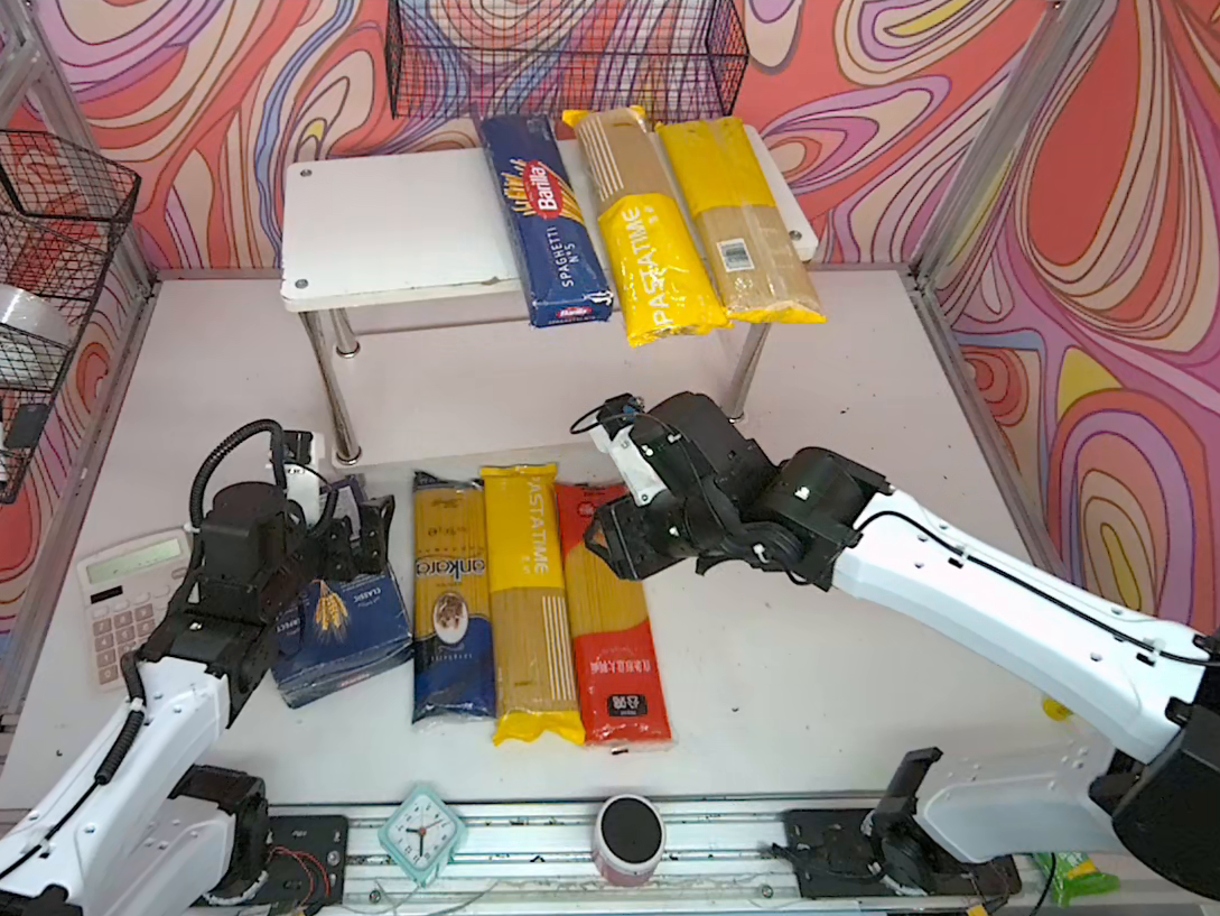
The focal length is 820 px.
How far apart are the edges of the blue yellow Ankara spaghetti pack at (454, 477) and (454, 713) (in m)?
0.27
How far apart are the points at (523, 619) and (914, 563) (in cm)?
46.7
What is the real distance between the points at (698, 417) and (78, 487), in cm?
84.3
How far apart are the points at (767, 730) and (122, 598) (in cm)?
69.2
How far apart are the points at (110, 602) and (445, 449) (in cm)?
39.7
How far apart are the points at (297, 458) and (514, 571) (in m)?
0.30
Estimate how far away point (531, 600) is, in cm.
88.8
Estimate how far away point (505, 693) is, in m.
0.83
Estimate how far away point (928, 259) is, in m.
1.26
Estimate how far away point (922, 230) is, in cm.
124.3
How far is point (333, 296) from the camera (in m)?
0.73
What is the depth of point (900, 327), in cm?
118.2
